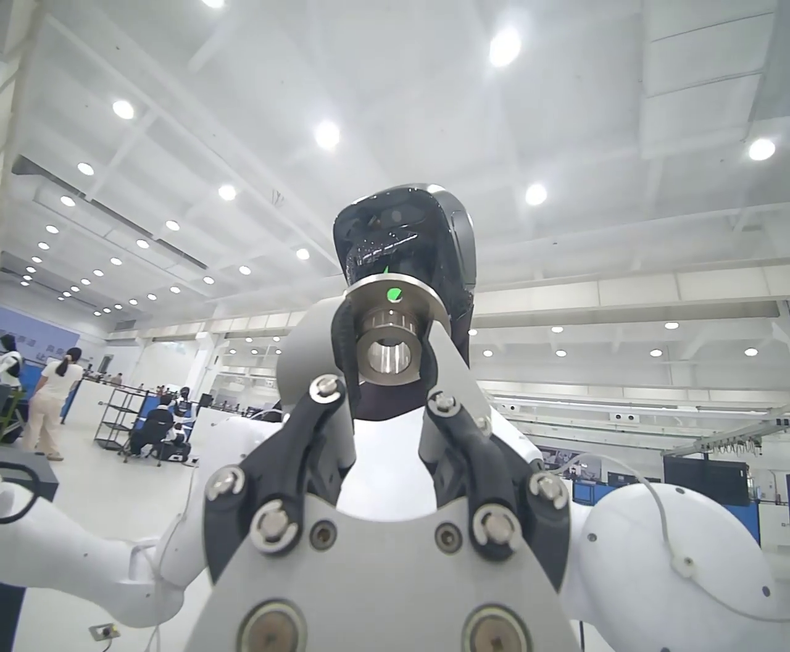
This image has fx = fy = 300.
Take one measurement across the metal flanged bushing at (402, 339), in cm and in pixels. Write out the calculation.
True size ≈ 5.2 cm
Edge pixels: (391, 274), (410, 381)
Size in the image = √((410 − 391)² + (381 − 274)²) = 109 px
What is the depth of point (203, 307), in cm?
695.7
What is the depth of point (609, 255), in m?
3.612
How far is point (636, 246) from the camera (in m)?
3.405
